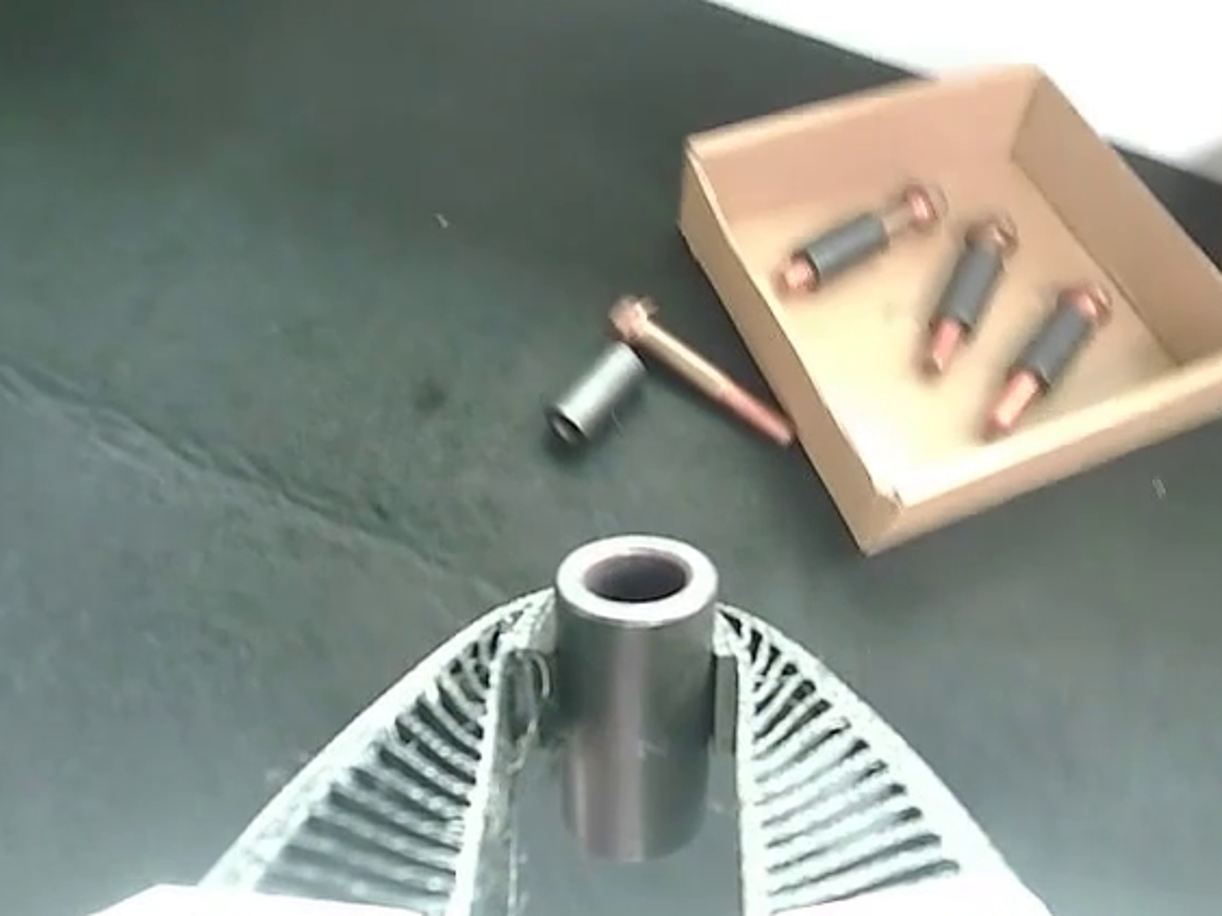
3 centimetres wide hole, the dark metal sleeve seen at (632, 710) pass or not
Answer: Yes
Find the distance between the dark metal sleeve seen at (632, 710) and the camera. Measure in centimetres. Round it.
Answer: 12 centimetres
